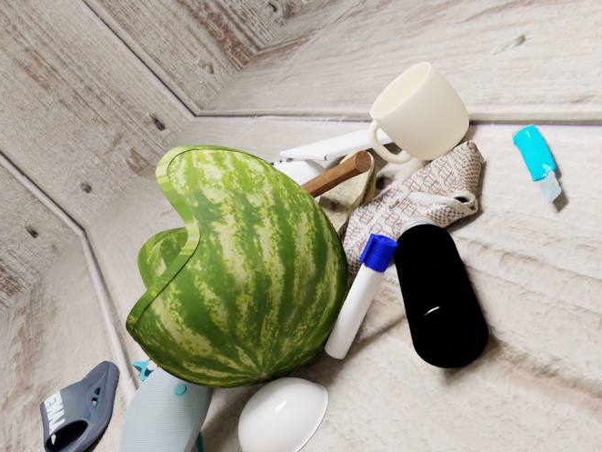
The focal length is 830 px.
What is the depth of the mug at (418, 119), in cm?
104.8
